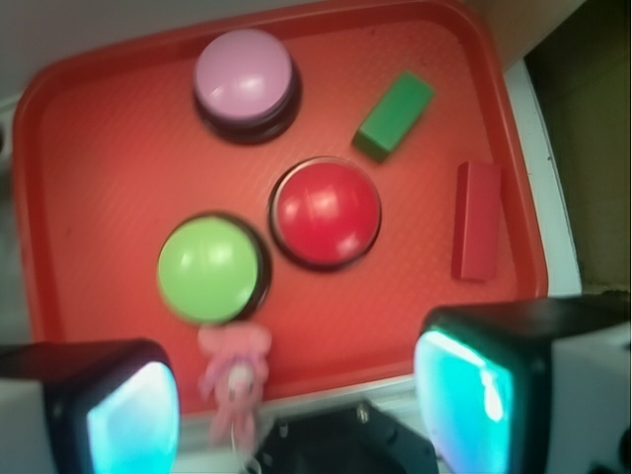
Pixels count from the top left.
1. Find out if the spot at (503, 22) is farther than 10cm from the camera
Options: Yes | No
Yes
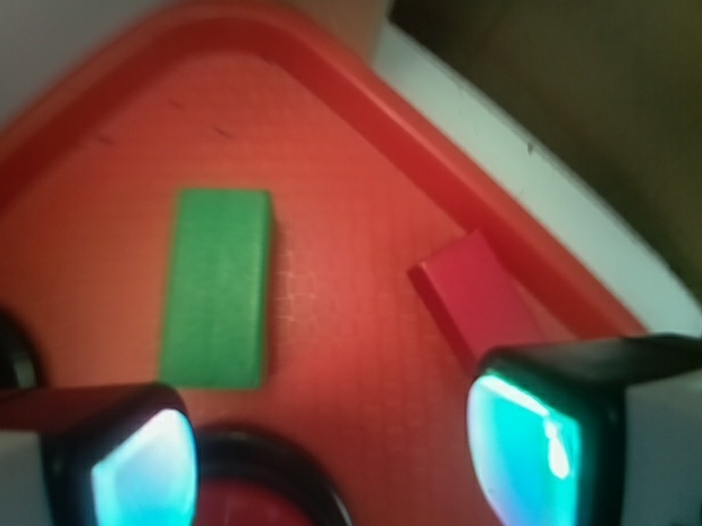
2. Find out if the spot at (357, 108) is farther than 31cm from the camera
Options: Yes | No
No
